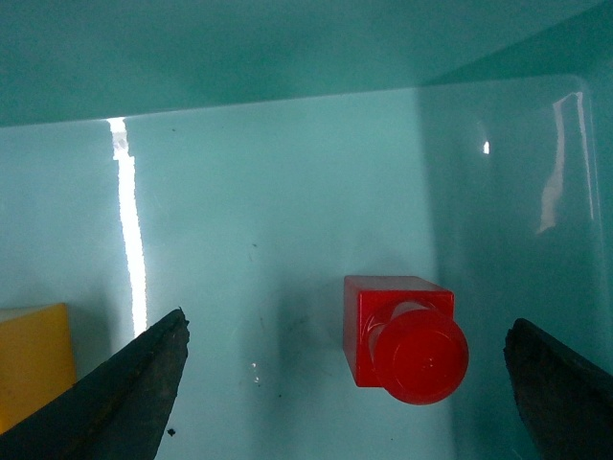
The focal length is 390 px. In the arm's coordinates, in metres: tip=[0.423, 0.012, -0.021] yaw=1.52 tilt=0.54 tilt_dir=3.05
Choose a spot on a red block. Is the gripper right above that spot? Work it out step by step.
Red block: pixel (402, 331)
Where the gripper would land: (332, 296)
Error right in the image ~ 0.014 m
Error up in the image ~ 0.000 m
Image right, in the arm's axes = (cos(yaw), sin(yaw)) = (cos(1.52), sin(1.52)) = (0.051, 0.999)
Image up, in the arm's axes = (-sin(yaw), cos(yaw)) = (-0.999, 0.051)
Move = error right * image right + error up * image up = 0.014 * (0.051, 0.999) + 0.000 * (-0.999, 0.051) = (0.001, 0.014) m
Goal = tip + move = (0.423, 0.012) + (0.001, 0.014) = (0.424, 0.026) m
Length of the move = sqrt(0.001**2 + 0.014**2) = 0.014 m
Lined up (within 0.02 m)? 0.014 < 0.02, so yes
